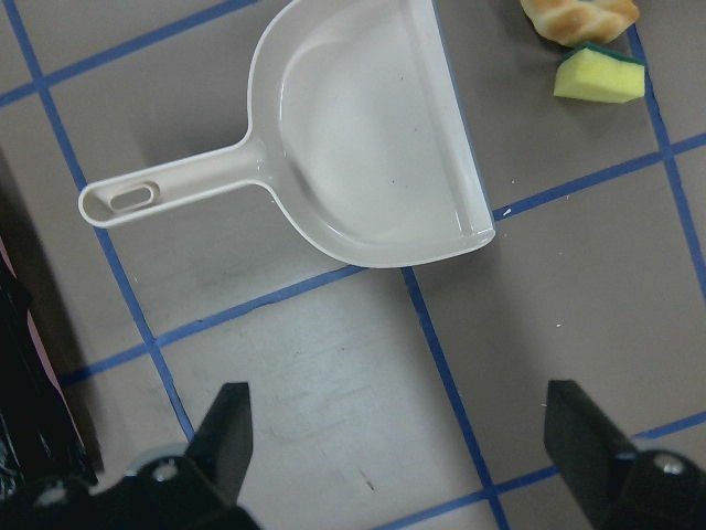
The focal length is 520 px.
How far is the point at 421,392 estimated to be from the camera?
465 millimetres

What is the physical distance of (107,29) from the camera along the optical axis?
431 mm

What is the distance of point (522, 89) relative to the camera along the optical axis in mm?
430

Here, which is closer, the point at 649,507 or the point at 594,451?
the point at 649,507

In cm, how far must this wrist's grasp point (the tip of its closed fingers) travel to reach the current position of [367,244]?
28.9

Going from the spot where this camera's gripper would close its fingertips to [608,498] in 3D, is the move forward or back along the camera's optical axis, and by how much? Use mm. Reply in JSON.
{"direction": "back", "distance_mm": 80}

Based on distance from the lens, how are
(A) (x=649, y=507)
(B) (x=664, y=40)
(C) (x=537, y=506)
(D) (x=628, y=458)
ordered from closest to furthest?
(A) (x=649, y=507) → (D) (x=628, y=458) → (B) (x=664, y=40) → (C) (x=537, y=506)

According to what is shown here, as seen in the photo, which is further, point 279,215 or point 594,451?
point 279,215

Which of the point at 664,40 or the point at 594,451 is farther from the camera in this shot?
the point at 664,40

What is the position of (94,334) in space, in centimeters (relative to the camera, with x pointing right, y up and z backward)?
(-24.2, -6.4, -46.6)

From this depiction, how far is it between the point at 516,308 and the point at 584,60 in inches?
8.08

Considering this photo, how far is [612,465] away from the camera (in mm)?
106

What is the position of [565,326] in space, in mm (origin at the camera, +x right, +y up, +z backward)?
(179, -55, -454)

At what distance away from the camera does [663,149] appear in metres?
0.433

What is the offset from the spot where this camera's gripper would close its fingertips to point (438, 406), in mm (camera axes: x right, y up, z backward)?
(58, -91, -307)

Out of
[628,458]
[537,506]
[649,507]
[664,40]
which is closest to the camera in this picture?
[649,507]

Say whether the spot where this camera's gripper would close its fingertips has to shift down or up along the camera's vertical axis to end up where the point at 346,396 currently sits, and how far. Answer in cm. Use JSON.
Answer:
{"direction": "down", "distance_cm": 8.2}

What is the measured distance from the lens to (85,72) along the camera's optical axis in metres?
0.436

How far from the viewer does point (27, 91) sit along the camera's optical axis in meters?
0.438

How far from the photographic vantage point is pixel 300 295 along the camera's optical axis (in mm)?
457

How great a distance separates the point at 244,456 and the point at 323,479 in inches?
14.65

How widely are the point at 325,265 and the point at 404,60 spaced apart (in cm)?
18.4

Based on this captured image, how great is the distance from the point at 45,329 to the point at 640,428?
54.5 centimetres

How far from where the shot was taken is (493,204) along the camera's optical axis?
0.443 m

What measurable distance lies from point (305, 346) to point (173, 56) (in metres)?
0.271

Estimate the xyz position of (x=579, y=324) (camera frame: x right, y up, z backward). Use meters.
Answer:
(0.192, -0.053, -0.454)

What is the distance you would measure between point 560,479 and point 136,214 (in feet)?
1.399
